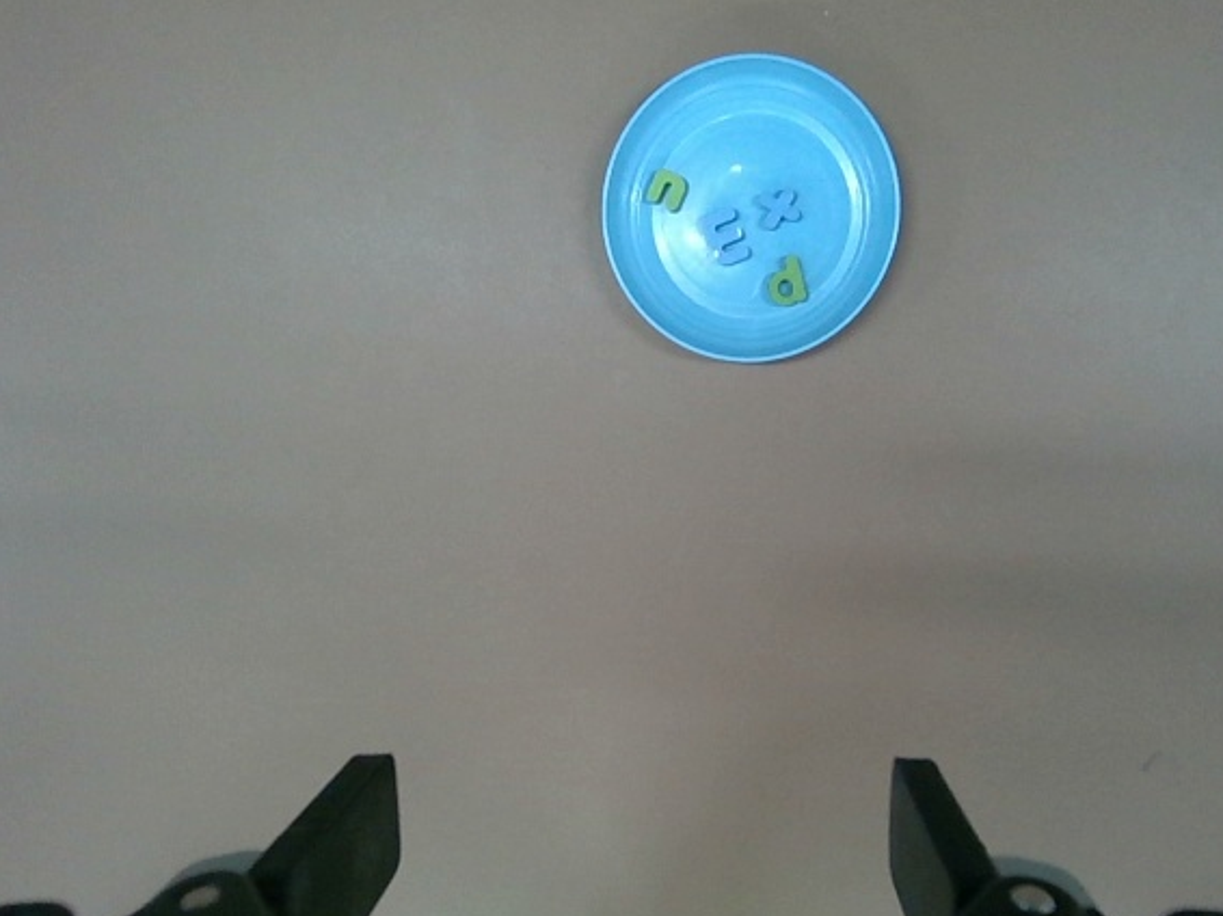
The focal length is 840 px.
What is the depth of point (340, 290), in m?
0.611
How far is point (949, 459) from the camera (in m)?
0.607
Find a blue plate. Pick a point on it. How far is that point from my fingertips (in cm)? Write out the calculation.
Where the fingertips would meet: at (643, 805), depth ≈ 16.4 cm
Blue plate: at (647, 286), depth ≈ 58.2 cm
Forward = object depth − fingertip depth = 58.2 − 16.4 = 41.8 cm
Right of the fingertips ≈ -2.4 cm
Down from the fingertips ≈ -20.3 cm
Distance = √(forward² + right² + down²) = √(41.8² + (-2.4)² + (-20.3)²) = 46.5 cm
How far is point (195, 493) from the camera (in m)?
0.647
